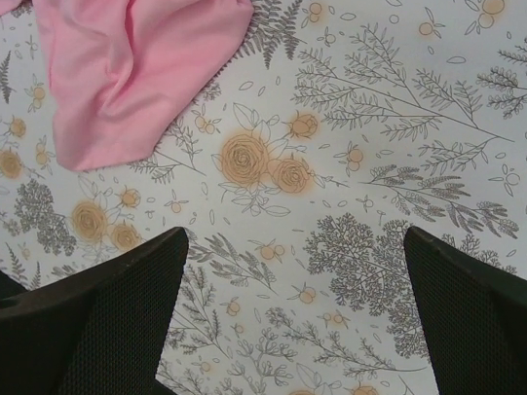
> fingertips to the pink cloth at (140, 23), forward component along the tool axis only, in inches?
About 7.4 in along the axis.
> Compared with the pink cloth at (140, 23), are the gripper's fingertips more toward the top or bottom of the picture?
The gripper's fingertips are nearer the bottom of the picture than the pink cloth at (140, 23).
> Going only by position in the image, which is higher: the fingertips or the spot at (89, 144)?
The spot at (89, 144) is higher in the image.
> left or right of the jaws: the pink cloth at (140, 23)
Easy: left.
